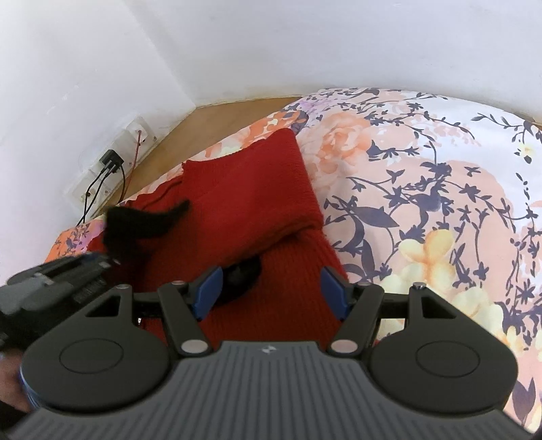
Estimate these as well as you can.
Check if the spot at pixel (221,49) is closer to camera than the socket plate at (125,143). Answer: Yes
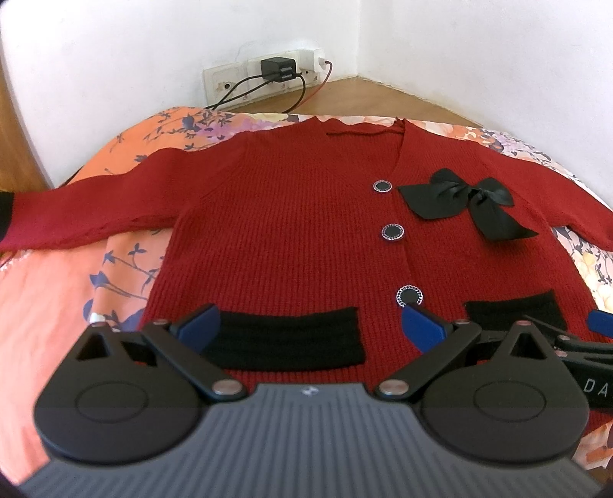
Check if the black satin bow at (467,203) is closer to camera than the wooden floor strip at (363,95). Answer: Yes
